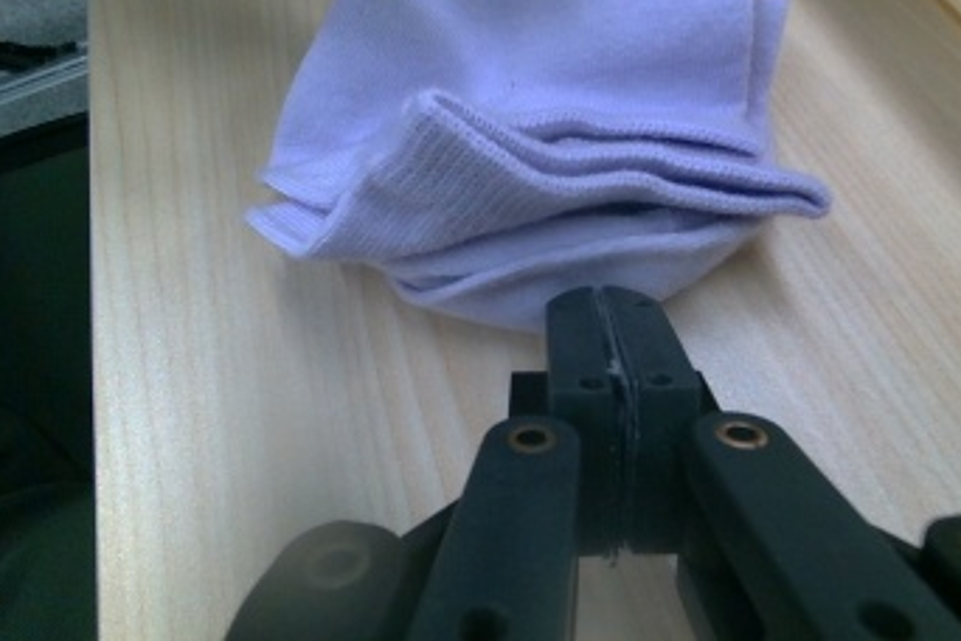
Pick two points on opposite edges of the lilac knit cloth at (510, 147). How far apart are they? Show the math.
True size ≈ 8.7 cm
Endpoints: (273, 147), (768, 147)
Size in the image = 768 - 273 = 495 px
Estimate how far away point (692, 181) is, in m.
0.094
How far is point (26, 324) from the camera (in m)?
0.252
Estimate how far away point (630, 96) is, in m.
0.119
